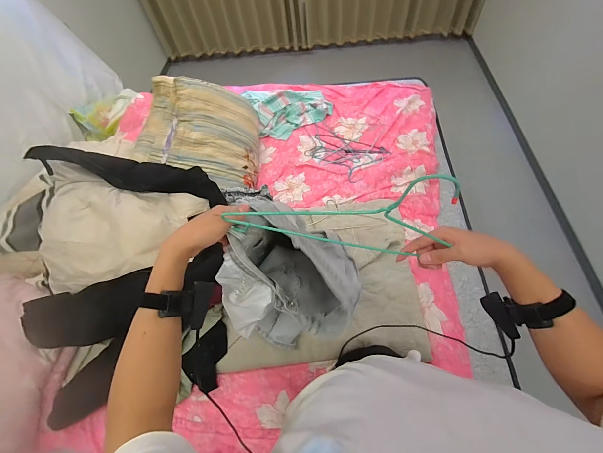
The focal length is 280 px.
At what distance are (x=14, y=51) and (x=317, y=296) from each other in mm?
2162

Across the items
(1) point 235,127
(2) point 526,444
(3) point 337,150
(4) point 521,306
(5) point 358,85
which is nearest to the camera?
(2) point 526,444

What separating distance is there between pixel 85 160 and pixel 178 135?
0.368 metres

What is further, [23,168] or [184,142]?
[23,168]

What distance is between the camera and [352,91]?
75.45 inches

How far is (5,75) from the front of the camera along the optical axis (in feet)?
4.981

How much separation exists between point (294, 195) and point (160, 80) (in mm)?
886

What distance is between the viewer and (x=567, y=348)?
0.382 metres

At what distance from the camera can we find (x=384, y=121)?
1.671 meters

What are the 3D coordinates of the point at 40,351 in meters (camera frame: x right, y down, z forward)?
(-0.906, 0.434, 0.966)

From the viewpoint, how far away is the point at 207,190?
1.146 m

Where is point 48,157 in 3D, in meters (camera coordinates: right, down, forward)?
(-0.892, -0.244, 0.979)

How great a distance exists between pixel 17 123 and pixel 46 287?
1.055 m

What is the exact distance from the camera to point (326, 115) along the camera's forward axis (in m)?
1.678

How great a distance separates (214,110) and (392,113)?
105.3cm

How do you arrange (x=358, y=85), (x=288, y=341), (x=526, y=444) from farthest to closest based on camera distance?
(x=358, y=85), (x=288, y=341), (x=526, y=444)

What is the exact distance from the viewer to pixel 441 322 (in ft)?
3.502

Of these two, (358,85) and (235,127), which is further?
(358,85)

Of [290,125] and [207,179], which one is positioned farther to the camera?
[290,125]

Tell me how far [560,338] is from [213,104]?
1466 millimetres

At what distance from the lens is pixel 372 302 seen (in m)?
1.075

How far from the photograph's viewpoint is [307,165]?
1.516 meters

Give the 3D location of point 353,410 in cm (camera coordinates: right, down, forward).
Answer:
(6.2, 21.7, 32.9)
